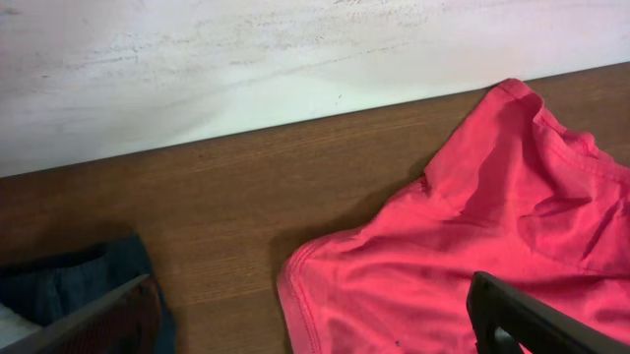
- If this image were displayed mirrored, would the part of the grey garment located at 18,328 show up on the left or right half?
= right
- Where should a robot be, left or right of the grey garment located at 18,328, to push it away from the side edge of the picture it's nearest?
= left
